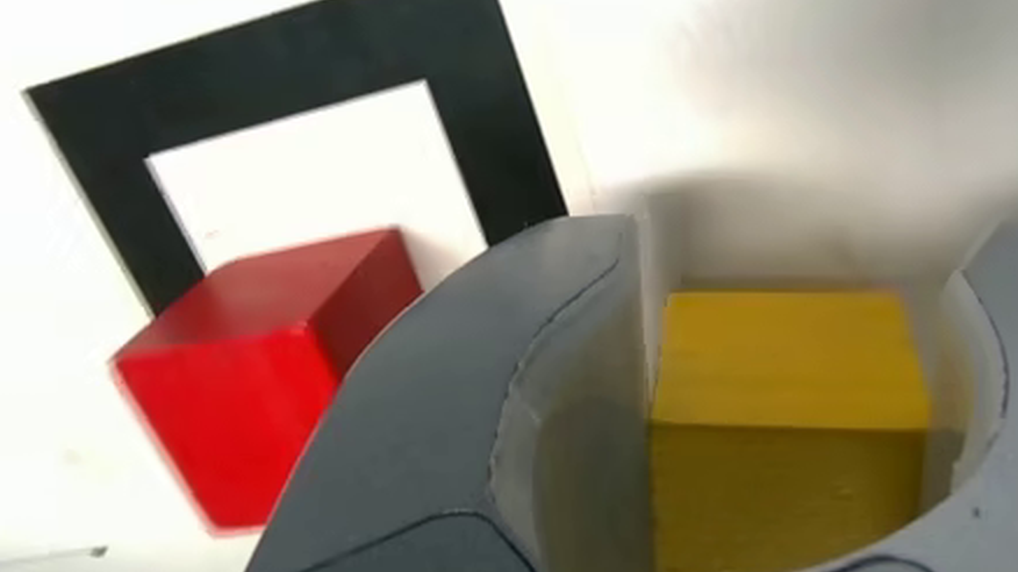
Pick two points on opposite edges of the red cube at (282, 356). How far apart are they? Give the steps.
True size ≈ 5.6 cm
Edge pixels: (168, 456), (405, 250)
Apparent size = √((405 − 168)² + (456 − 250)²) = 314 px
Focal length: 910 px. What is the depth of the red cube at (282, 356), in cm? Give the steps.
Distance = focal length × true size / apparent size = 910 × 5.6 / 314 = 16.2 cm
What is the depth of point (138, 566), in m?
0.236
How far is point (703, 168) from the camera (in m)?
0.169
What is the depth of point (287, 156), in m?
0.176
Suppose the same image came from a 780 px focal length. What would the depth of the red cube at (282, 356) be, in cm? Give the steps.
Distance = focal length × true size / apparent size = 780 × 5.6 / 314 = 13.9 cm
